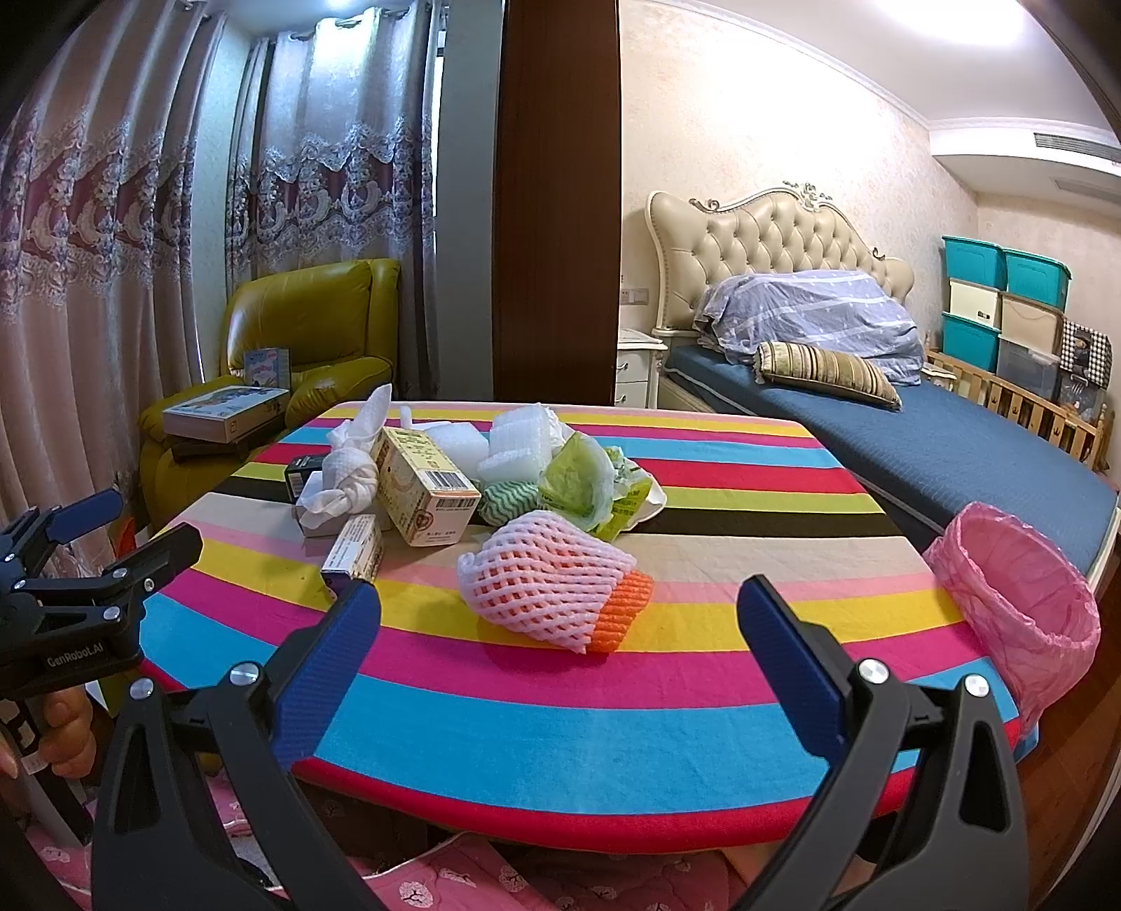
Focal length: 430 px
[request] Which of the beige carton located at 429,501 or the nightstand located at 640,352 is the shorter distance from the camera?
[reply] the beige carton
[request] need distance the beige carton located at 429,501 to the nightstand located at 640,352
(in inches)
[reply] approximately 64.9 inches
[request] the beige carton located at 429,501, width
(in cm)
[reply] approximately 6.8 centimeters
